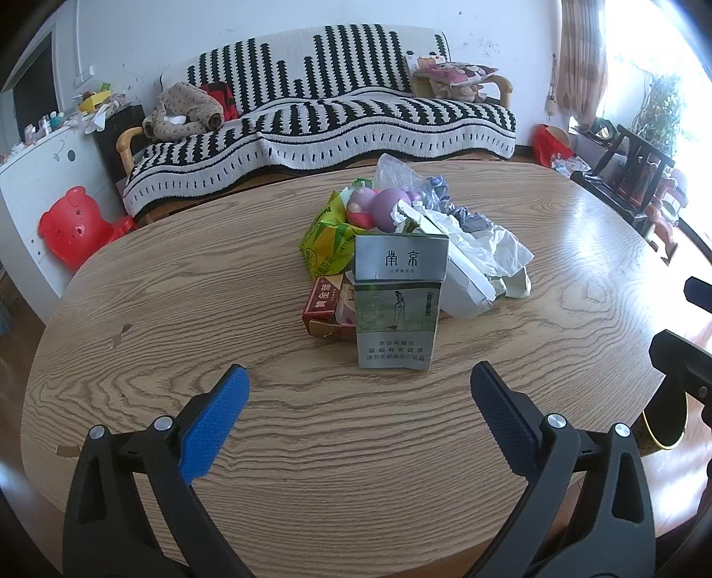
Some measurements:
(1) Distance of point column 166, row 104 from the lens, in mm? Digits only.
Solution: 832
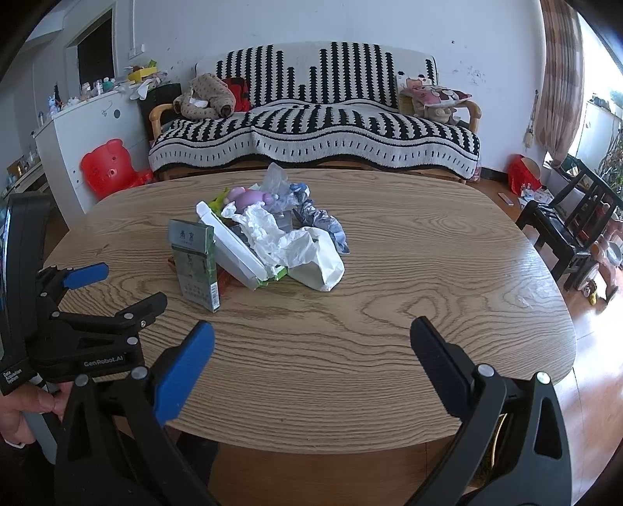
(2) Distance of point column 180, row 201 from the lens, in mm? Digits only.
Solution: 463
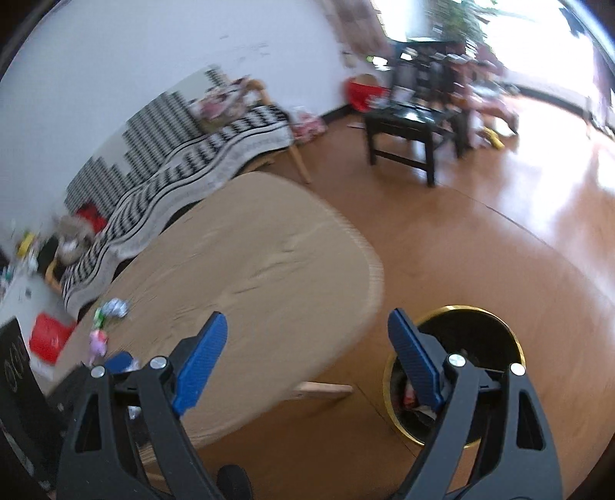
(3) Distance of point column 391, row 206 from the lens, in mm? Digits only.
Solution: 934
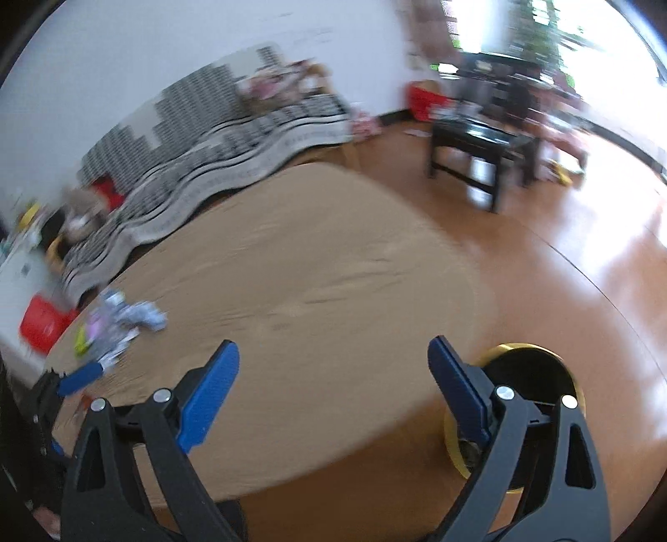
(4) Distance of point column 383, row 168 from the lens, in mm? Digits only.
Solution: 1319
